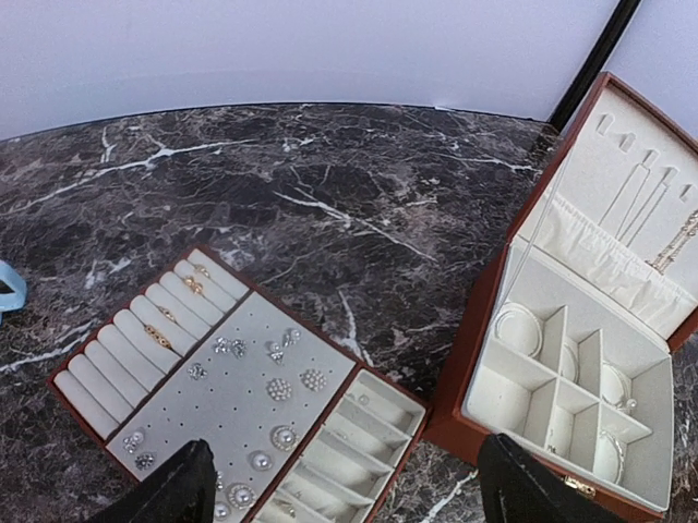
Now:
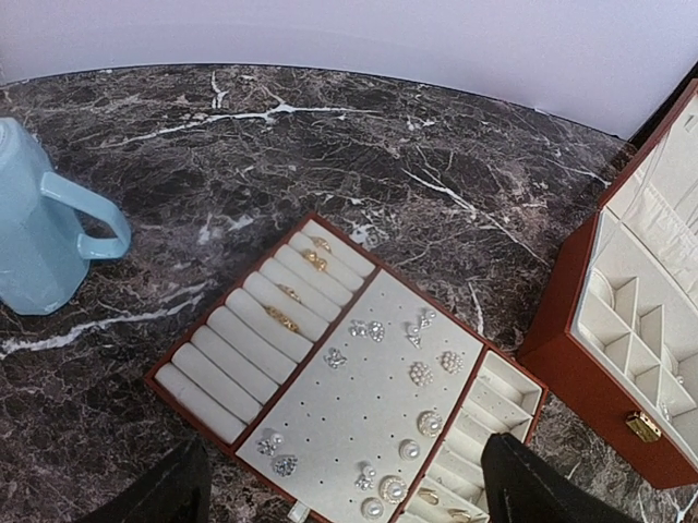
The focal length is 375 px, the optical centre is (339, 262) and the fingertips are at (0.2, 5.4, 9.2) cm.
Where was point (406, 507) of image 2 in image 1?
[257, 515]
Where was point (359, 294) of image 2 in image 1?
[228, 314]
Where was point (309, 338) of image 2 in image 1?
[178, 353]
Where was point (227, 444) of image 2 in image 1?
[101, 439]
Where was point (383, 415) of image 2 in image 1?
[238, 426]
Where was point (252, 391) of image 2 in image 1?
[126, 395]
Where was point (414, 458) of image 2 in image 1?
[267, 469]
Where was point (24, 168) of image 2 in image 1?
out of view
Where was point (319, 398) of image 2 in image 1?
[179, 405]
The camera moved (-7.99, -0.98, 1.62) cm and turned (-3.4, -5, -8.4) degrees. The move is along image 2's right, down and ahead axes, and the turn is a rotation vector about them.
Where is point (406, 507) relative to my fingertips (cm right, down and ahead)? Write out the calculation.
In image 1: (257, 515)
Lens distortion: too large to triangulate
Estimated depth ≈ 17.1 cm
Right of the camera ≈ 3.6 cm
Down from the camera ≈ 13.2 cm
From the fingertips = (right, down, depth) - fingertips = (3.6, 13.2, 17.1) - (0.2, 5.4, 9.2) = (3.4, 7.8, 7.9) cm
Between the fingers? no
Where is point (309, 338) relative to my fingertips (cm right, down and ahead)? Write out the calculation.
In image 1: (178, 353)
Lens distortion: too large to triangulate
Estimated depth ≈ 21.2 cm
Right of the camera = (x - centre x) * depth / focal length = (309 - 339) * 21.2 / 375 = -1.7 cm
Down from the camera = (y - centre y) * depth / focal length = (338 - 262) * 21.2 / 375 = 4.3 cm
From the fingertips = (right, down, depth) - fingertips = (-1.7, 4.3, 21.2) - (0.2, 5.4, 9.2) = (-1.9, -1.1, 12.0) cm
Between the fingers? no
